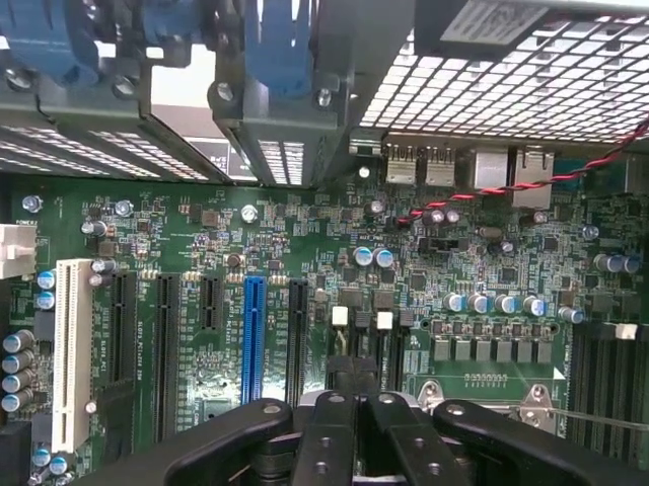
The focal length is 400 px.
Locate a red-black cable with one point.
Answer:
[507,188]

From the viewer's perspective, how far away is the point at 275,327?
0.19 meters

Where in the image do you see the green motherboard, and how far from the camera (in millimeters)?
(304, 233), 193 millimeters

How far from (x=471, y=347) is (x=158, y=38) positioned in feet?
0.60

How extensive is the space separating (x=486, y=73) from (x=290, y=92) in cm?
4.9

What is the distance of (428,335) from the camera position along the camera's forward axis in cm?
19.8

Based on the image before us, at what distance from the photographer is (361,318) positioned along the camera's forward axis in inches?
6.99

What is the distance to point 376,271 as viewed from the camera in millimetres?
195

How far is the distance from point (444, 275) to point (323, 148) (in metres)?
0.12

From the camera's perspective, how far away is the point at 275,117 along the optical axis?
83mm

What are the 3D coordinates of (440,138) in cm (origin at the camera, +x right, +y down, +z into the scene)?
(4.8, -4.5, 16.3)

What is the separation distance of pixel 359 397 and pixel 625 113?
0.12m

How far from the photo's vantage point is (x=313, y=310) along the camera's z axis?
0.19 metres

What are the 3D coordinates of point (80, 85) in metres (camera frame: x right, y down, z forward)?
(-0.048, -0.032, 0.079)

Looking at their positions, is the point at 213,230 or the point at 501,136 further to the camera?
the point at 213,230

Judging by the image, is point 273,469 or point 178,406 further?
point 178,406

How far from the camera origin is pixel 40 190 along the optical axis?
185 millimetres

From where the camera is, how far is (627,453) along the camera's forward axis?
8.02 inches
